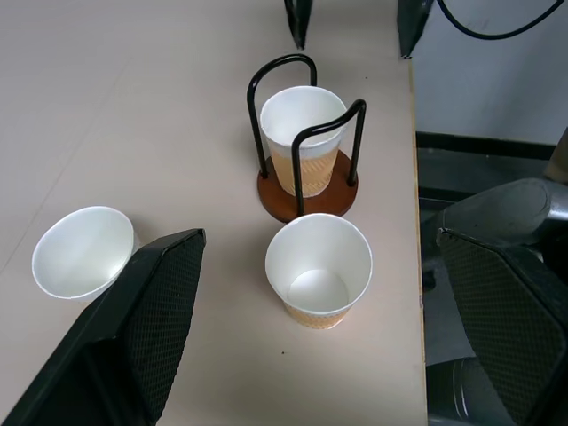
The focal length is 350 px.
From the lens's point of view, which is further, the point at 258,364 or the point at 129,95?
the point at 129,95

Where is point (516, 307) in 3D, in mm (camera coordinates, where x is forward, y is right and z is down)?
(69, 46, 19)

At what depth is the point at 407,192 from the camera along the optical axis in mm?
362

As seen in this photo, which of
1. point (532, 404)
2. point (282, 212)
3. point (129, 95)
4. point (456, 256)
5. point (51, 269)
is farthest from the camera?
point (129, 95)

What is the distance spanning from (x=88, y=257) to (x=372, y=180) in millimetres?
279

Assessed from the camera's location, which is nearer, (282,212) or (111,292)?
(111,292)

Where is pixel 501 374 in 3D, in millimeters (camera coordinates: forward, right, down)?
(74, 46, 34)

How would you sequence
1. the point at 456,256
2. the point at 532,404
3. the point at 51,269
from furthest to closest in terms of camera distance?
1. the point at 51,269
2. the point at 456,256
3. the point at 532,404

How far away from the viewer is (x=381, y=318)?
305 millimetres

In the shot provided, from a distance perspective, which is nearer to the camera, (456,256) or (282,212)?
(456,256)

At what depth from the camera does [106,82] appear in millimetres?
477

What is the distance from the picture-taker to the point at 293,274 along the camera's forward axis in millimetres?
314

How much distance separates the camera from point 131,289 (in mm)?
66

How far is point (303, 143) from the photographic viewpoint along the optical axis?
0.945ft

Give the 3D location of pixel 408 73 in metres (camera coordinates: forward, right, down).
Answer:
(0.446, 0.159, -0.182)

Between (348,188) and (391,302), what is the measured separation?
0.119 m

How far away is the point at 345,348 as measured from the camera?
0.969 feet

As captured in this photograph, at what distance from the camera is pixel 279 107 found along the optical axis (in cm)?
31.5

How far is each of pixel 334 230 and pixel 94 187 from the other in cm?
28.3

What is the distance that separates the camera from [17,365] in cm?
30.7

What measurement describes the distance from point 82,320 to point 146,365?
0.014 meters

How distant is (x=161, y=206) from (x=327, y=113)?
0.648ft

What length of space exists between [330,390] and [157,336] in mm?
249
